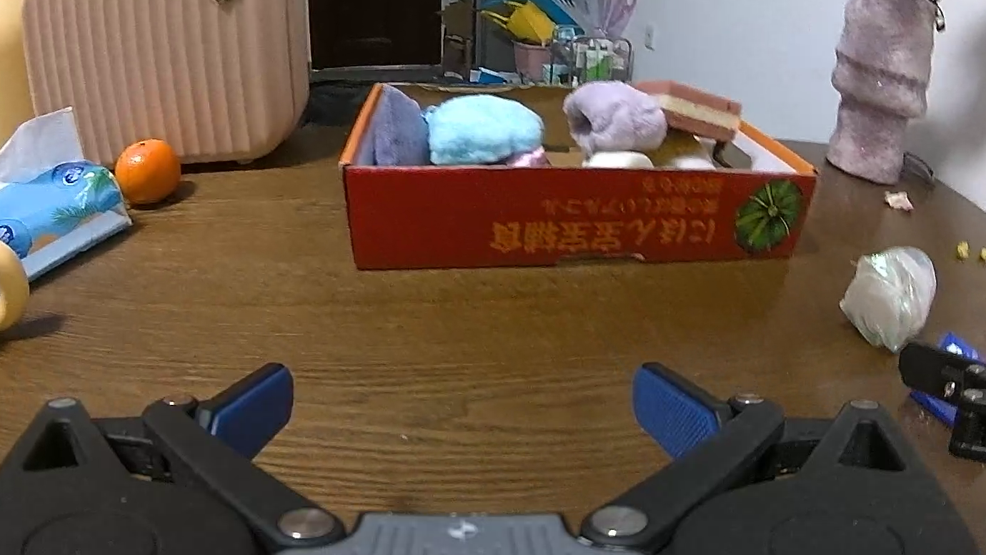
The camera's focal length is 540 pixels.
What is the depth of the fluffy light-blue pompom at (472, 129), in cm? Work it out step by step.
True size ≈ 8.0 cm
Opposite edges: (429, 133), (542, 123)
Size in the image = √((542 − 429)² + (133 − 123)²) = 113 px
Distance = focal length × true size / size in the image = 540 × 8.0 / 113 = 38.2 cm
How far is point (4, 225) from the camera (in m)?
0.273
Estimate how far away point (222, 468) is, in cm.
7.1
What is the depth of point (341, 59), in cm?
455.3
